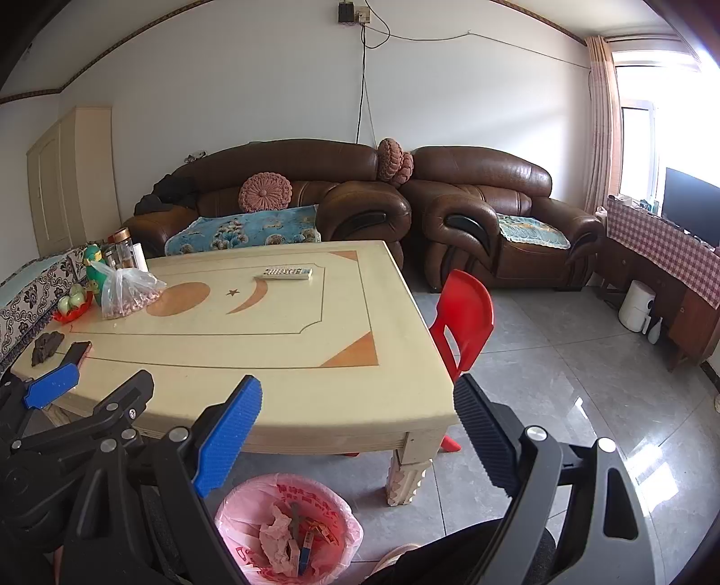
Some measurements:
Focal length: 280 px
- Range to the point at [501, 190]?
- 1.84 m.
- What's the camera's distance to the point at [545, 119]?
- 1.71 m.
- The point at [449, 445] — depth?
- 0.73 m.
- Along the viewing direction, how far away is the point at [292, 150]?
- 1.73 m.
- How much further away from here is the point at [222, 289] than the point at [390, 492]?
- 0.14 m.
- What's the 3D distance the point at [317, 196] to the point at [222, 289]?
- 1.25 m.
